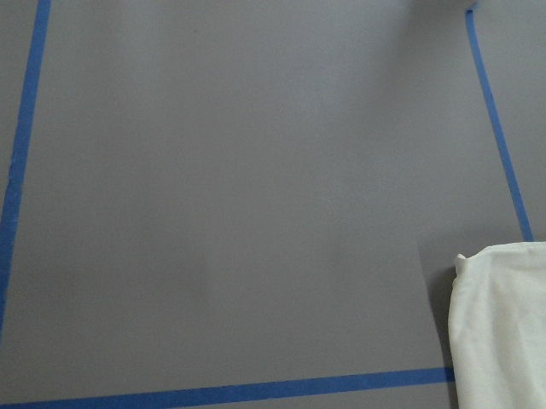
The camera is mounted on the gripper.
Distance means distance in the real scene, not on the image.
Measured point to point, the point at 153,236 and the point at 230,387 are 11.1 cm apart.
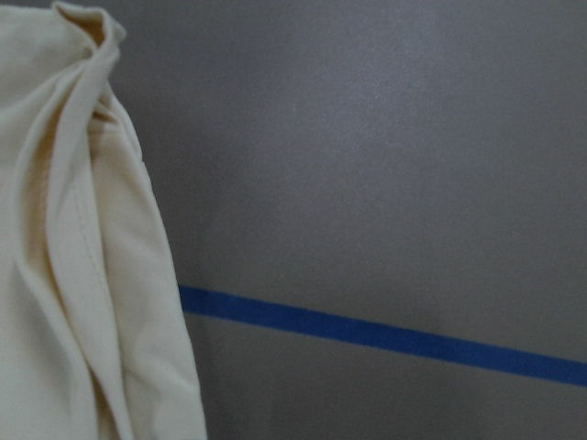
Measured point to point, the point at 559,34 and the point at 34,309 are 27.1 cm apart.
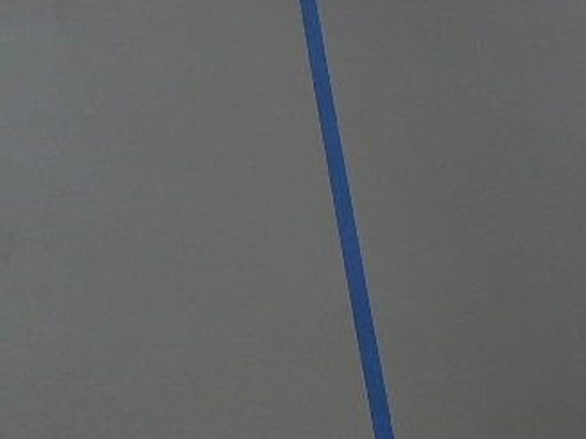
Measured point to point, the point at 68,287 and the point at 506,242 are 24.5 cm apart.
